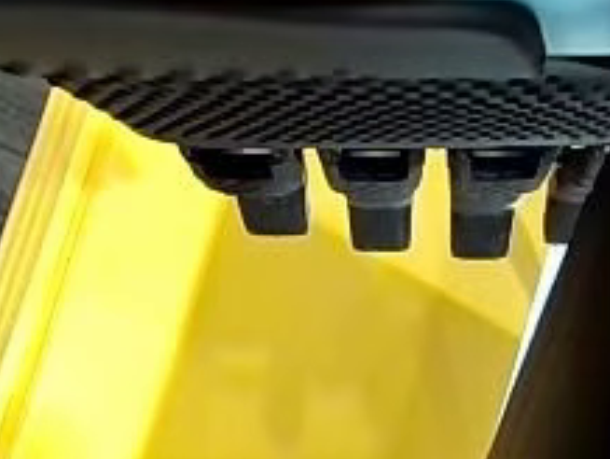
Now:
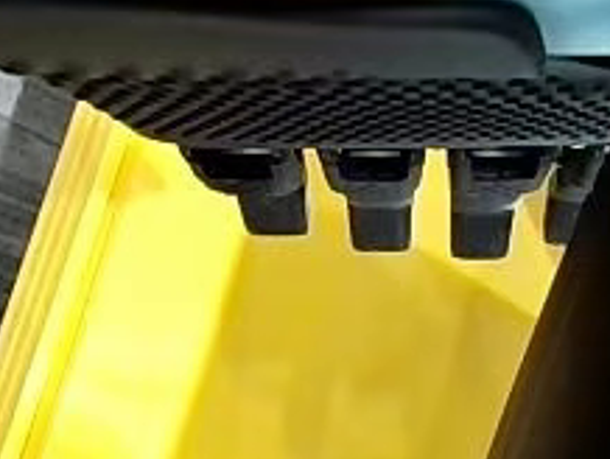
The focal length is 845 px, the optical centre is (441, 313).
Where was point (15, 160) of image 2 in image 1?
out of view
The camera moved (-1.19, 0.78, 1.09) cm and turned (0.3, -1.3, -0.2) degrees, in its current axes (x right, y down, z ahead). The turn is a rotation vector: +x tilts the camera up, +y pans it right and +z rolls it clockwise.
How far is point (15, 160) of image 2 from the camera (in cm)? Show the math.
Match in image 1: out of view, so can't triangulate
Depth by eye ~ 53.1 cm
